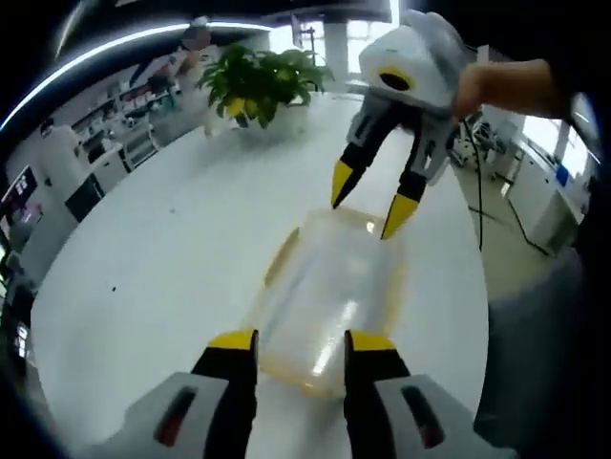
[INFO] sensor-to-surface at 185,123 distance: 199.7 cm
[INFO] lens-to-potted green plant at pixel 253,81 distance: 39.7 cm
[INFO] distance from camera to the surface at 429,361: 16.3 cm
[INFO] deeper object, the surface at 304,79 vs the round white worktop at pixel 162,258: The surface at 304,79
